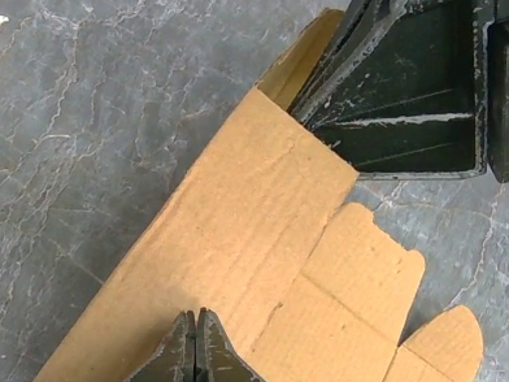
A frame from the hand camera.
To grasp the cardboard at column 256, row 242, the jaws have to slide right.
